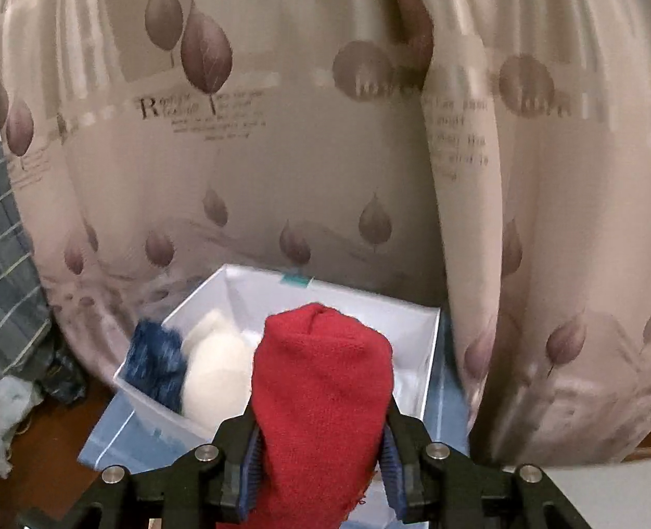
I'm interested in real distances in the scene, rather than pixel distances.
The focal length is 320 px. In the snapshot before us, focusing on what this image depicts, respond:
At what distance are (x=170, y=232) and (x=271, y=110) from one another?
327 mm

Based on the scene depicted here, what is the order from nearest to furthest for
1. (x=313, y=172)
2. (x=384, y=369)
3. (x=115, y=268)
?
(x=384, y=369), (x=313, y=172), (x=115, y=268)

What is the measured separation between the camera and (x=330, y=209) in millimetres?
491

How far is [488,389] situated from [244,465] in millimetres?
553

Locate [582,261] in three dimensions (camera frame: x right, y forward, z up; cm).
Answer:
(31.0, 29.6, 1.7)

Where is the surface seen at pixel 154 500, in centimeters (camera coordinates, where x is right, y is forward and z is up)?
(-4.2, 5.3, -5.5)

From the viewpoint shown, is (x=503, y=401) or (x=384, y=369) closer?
(x=384, y=369)

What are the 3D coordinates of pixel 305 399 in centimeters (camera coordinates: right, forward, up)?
(-0.5, 7.8, -3.5)

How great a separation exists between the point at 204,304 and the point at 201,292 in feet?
0.06

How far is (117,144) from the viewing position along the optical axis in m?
0.47

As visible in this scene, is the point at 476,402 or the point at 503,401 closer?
the point at 476,402

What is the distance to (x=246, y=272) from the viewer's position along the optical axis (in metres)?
0.42

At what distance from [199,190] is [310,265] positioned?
246 millimetres

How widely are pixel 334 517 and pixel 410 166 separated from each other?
1.317 feet

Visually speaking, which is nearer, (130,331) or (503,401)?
(503,401)

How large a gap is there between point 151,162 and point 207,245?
0.20 m

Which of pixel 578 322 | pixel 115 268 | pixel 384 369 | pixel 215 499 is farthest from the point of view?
pixel 115 268

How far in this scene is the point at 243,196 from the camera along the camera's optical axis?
526mm

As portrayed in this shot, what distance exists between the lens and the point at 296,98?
0.39 m

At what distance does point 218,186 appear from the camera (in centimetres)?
52.5

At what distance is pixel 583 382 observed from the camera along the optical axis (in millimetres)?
349

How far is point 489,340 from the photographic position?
0.33 meters

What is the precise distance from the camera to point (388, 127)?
374 millimetres
